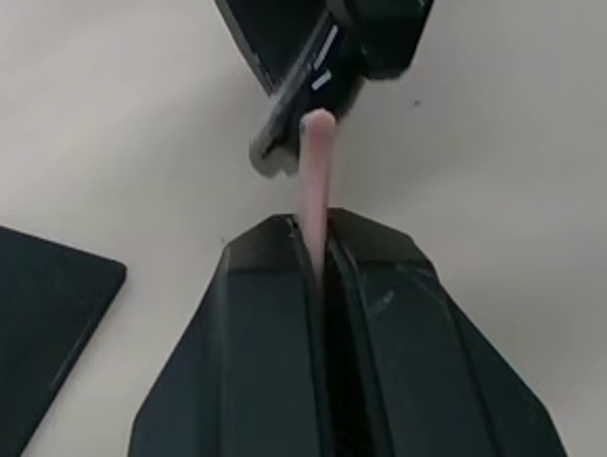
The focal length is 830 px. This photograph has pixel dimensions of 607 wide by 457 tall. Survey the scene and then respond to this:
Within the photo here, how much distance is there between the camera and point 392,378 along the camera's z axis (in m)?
0.07

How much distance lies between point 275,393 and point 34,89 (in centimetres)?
19.3

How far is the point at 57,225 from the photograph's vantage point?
202 mm

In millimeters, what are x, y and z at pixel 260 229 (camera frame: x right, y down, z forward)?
(-5, 0, 90)

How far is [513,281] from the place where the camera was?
0.17 meters

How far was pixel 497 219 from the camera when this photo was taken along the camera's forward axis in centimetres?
17.6

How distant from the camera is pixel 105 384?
0.18 m

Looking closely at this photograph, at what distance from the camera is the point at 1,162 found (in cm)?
22.1

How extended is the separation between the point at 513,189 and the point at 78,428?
10.4cm

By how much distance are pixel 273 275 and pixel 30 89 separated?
182 millimetres

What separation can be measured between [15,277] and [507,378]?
0.15 metres

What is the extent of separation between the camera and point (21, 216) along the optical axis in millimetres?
208

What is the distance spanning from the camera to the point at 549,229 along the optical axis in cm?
17.1

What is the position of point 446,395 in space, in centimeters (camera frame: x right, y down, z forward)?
(1.1, 1.3, 6.7)

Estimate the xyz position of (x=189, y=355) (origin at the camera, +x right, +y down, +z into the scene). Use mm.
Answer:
(-10, 11, 71)

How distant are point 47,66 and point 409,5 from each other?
16.7cm

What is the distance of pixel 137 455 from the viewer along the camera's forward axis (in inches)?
2.60
